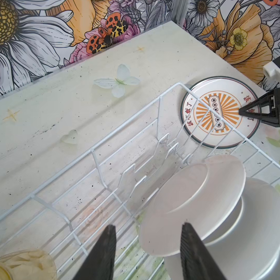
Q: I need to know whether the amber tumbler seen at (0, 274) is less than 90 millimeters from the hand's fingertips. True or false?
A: False.
